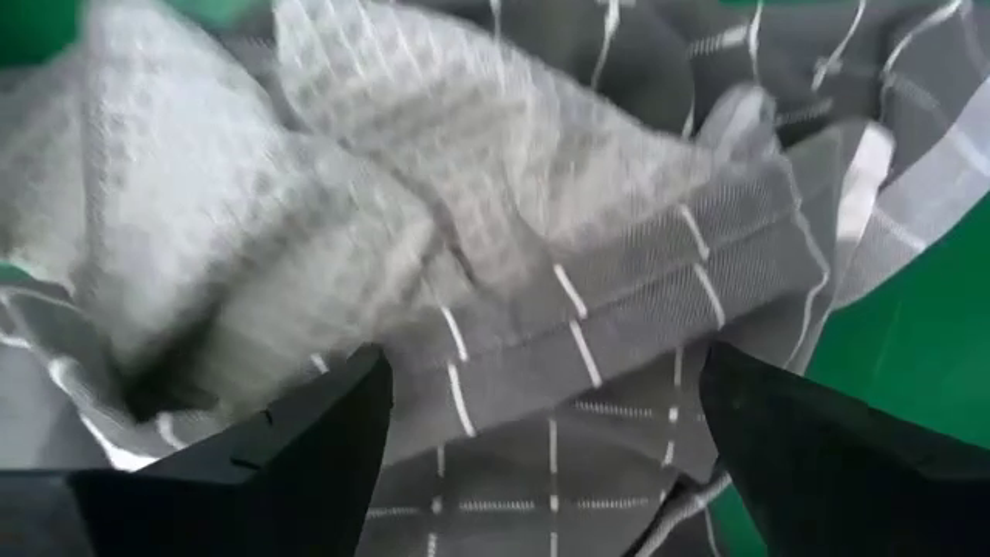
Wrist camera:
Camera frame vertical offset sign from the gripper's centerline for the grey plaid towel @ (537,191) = up
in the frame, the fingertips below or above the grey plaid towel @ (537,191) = below
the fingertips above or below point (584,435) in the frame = above
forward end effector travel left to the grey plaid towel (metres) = 0.03
